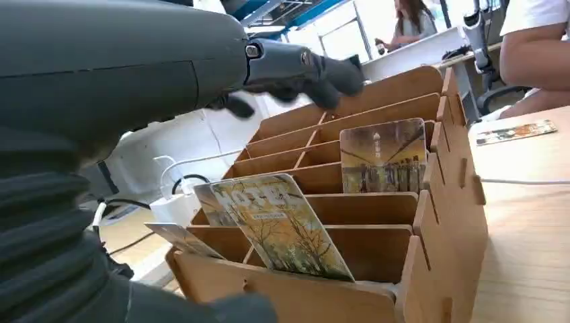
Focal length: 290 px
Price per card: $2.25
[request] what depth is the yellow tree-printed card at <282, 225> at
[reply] Approx. 12.8 centimetres
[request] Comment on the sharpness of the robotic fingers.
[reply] They look blurry.
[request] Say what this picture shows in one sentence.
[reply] A dark robotic hand reaches over a tiered wooden rack holding several printed cards.
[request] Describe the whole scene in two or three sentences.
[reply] A black and grey robotic arm and hand extend over a brown wooden rack with stepped compartments, some of which hold illustrated cards. The rack sits on a light wooden table, with another card lying flat to the right. People are partly visible in the background near bright windows.
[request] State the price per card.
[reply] $2.25
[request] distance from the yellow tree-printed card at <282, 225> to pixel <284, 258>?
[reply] Approx. 2.5 centimetres
